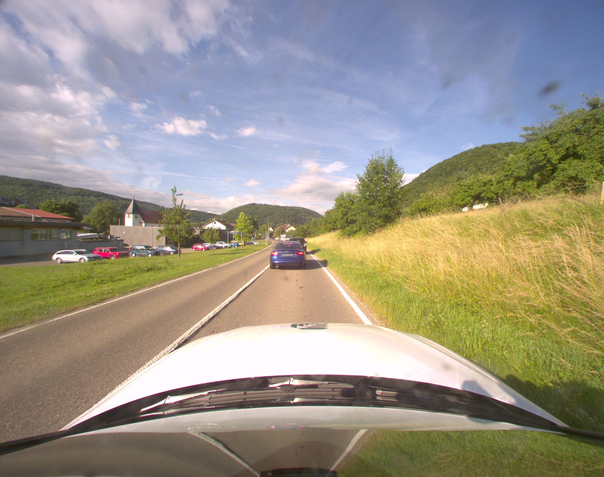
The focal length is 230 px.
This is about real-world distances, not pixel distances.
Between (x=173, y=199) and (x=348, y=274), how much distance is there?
20716mm

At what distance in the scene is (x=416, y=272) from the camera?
23.2ft

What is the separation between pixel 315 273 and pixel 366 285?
3.47 metres

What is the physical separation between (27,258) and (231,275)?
127 feet

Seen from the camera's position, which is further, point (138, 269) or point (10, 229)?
point (10, 229)

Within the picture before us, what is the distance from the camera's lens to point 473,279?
16.4ft

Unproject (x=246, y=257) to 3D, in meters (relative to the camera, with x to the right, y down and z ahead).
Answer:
(-4.99, 1.68, 18.83)

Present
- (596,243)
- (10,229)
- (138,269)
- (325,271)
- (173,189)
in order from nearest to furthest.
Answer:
1. (596,243)
2. (325,271)
3. (138,269)
4. (173,189)
5. (10,229)

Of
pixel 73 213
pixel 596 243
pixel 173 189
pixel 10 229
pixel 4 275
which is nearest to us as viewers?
pixel 596 243

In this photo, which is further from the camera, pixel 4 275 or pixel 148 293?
pixel 4 275

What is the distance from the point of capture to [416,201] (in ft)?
140

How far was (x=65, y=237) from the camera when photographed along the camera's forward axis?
35651 millimetres

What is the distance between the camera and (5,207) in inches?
1877

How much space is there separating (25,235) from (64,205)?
205 feet

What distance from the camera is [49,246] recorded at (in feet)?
112

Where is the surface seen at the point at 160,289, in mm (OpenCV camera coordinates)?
(-4370, 1553, 6778)

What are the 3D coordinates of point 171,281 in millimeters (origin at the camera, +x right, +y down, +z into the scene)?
(-4817, 1582, 8086)

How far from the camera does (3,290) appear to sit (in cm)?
876

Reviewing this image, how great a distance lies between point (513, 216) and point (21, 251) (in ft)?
171

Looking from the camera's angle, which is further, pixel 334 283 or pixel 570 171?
pixel 570 171

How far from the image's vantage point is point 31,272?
16.5 m

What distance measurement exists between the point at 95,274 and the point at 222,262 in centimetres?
630

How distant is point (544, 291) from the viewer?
13.1 feet
